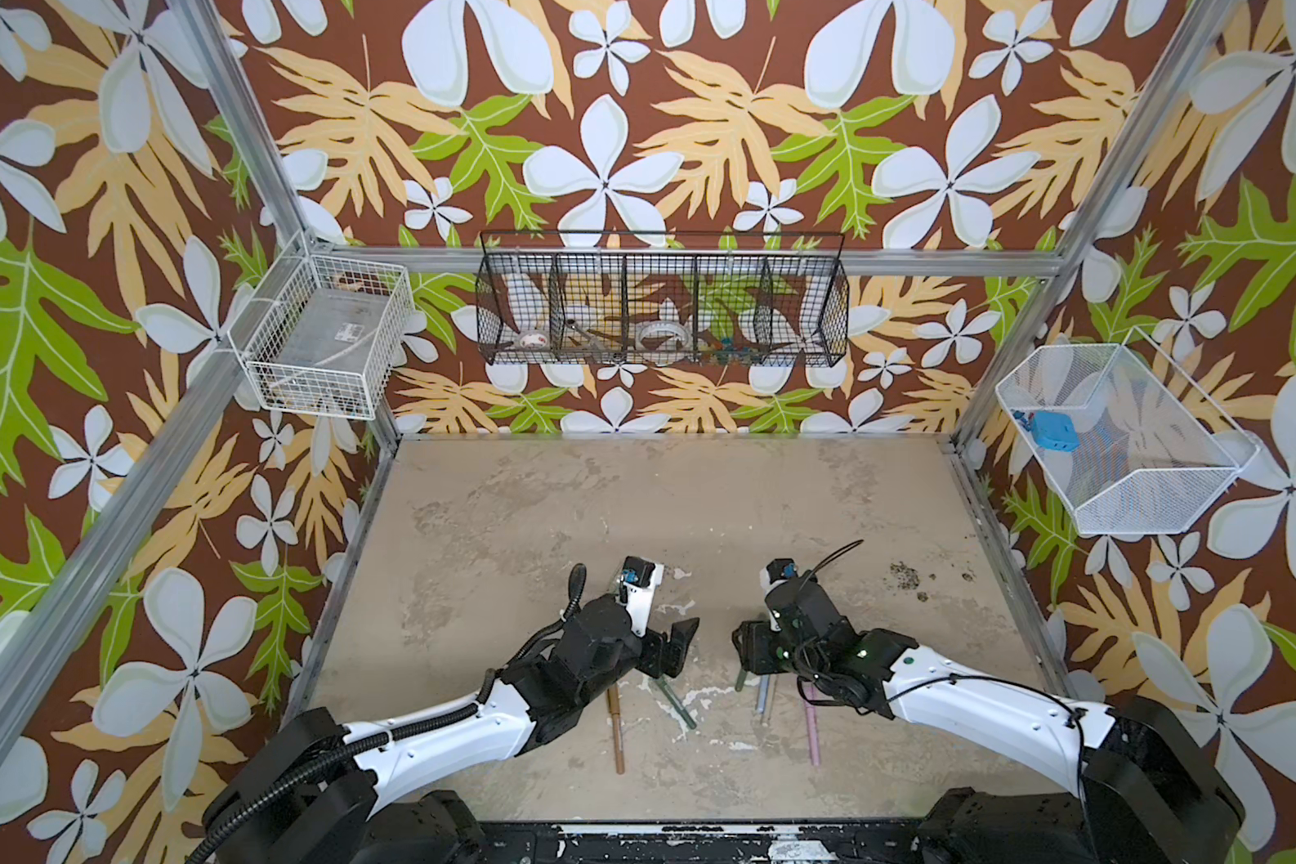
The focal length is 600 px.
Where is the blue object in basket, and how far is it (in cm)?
(1052, 432), 86.7 cm
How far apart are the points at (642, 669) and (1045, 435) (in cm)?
66.5
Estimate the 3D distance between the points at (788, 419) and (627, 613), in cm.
72.5
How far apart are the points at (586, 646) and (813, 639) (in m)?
0.249
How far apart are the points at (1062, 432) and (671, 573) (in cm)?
62.6
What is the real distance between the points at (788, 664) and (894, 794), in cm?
27.0
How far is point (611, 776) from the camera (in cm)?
82.7
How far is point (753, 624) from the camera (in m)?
0.771
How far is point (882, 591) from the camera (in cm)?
100.7
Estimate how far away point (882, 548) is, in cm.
106.4
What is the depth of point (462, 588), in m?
1.016
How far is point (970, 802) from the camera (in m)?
0.654
